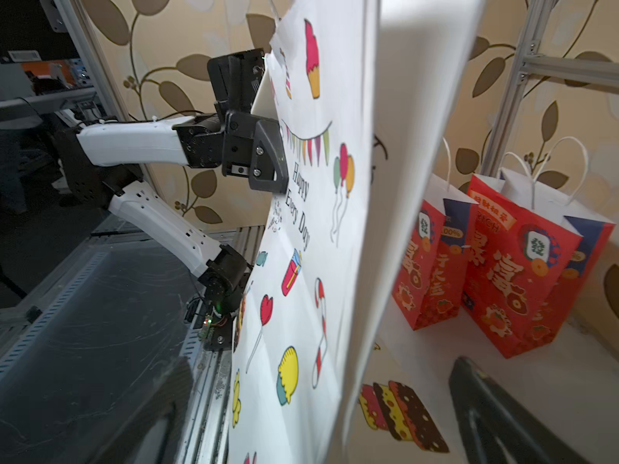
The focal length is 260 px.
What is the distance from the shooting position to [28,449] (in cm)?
44.8

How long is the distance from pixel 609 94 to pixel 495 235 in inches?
13.25

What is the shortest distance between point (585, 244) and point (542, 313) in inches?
4.61

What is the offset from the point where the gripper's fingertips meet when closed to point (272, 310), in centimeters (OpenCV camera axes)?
(-2.8, -0.1, 7.9)

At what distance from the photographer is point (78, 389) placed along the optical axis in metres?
0.515

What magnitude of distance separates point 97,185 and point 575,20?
3.124 ft

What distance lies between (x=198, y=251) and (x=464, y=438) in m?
0.508

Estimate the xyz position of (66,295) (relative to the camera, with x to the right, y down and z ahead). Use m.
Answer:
(-0.634, 0.154, 0.711)

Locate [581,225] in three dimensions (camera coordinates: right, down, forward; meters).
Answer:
(0.387, -0.009, 0.353)

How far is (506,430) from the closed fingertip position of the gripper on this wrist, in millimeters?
55

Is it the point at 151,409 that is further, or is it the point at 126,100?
the point at 126,100

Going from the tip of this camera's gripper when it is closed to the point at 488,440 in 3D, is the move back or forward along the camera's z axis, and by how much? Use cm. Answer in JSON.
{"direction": "back", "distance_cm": 1.9}

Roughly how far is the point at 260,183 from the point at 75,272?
837 millimetres

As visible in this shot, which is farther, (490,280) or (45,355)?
(45,355)

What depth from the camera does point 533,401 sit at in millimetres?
415

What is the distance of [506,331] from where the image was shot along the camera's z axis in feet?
1.522

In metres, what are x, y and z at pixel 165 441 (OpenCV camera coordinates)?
(-0.046, 0.062, 0.086)

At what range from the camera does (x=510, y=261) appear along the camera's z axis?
435 millimetres

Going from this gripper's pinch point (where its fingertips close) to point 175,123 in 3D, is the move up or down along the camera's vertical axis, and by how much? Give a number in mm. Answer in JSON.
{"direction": "up", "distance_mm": 187}

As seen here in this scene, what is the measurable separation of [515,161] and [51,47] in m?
1.254

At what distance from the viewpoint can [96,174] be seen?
1.363ft

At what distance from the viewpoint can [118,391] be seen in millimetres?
504

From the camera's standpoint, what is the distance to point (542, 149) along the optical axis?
23.83 inches

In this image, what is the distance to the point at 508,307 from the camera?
1.480ft

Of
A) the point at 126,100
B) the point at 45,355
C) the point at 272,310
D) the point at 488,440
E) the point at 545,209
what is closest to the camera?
the point at 488,440

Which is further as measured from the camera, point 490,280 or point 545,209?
point 490,280

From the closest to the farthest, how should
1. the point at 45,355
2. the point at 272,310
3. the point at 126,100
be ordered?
the point at 272,310
the point at 45,355
the point at 126,100
